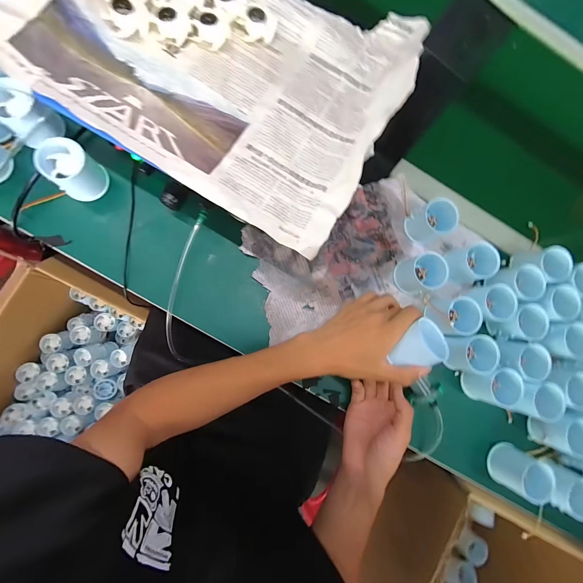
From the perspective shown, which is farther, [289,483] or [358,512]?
[289,483]

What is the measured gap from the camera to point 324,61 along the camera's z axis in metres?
0.327

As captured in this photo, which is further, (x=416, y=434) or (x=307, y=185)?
(x=416, y=434)

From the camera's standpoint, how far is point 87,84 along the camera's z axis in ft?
0.913

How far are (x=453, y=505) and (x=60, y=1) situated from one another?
0.792 m

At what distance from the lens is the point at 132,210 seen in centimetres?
35.8

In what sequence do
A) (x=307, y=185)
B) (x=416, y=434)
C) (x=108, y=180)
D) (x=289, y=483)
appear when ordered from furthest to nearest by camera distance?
(x=289, y=483) > (x=416, y=434) > (x=108, y=180) > (x=307, y=185)

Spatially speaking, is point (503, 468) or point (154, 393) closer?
point (154, 393)

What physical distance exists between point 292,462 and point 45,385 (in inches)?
29.03

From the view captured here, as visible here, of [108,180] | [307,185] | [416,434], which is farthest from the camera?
[416,434]

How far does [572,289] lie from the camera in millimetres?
387

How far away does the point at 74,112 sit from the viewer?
26.7 cm

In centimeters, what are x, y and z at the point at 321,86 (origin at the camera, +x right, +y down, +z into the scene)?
(3.7, -25.2, 32.4)

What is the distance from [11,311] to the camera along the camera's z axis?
2.013 ft

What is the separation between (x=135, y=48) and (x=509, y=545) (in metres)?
1.053

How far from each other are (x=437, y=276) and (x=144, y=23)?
0.469 m

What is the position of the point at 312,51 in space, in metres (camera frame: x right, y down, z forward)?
(0.026, -0.295, 0.324)

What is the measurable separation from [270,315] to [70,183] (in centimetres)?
30.6

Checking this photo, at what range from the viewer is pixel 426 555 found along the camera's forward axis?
45.4cm

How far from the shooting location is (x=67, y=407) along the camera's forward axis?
0.732m

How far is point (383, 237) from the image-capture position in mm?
404

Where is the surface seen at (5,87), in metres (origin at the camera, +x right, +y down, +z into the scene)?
(-0.335, -0.239, 0.309)

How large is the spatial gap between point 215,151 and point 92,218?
197 mm
